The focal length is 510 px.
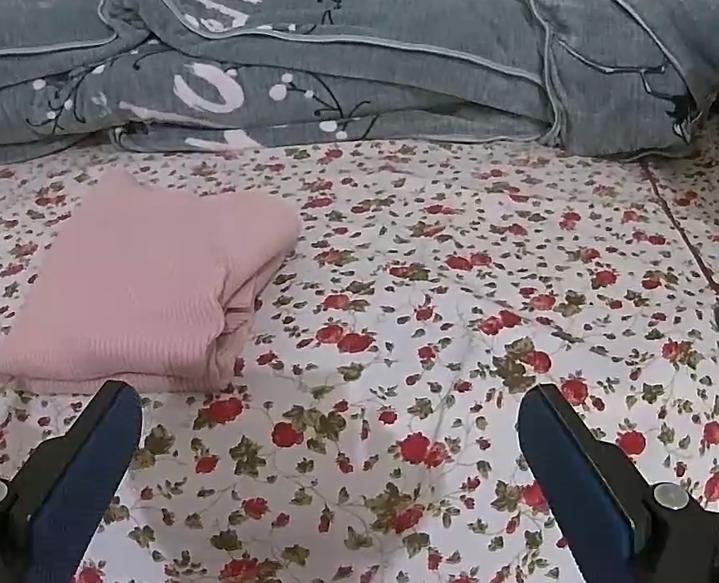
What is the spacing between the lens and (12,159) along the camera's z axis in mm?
653

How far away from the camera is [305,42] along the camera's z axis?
60.4cm

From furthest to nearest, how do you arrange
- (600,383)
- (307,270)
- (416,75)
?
(416,75) > (307,270) > (600,383)

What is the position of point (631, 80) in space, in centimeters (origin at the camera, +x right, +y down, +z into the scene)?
(35.8, -26.5, 55.7)

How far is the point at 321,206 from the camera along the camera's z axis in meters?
0.548

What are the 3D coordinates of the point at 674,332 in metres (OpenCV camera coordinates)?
(0.247, 0.037, 0.348)

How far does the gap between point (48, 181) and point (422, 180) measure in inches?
19.79

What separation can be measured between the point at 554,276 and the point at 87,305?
0.370 metres

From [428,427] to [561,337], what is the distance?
4.81 inches

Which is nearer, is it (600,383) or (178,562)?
(178,562)

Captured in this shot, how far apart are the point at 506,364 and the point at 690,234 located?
33.1 cm

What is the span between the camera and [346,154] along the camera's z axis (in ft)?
2.057

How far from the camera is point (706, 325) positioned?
1.158ft

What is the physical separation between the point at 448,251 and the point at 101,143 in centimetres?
56.8

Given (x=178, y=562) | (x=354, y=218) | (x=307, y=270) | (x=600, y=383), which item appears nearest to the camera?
(x=178, y=562)

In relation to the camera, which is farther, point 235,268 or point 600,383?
point 235,268

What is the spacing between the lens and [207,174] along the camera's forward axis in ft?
1.975

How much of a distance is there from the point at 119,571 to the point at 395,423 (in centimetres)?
19.6

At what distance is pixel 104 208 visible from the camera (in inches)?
17.22

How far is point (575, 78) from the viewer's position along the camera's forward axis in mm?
585

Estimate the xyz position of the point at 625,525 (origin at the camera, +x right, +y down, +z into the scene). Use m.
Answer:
(0.044, 0.039, 0.070)

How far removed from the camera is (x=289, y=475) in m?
0.287

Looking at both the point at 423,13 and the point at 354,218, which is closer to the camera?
the point at 354,218
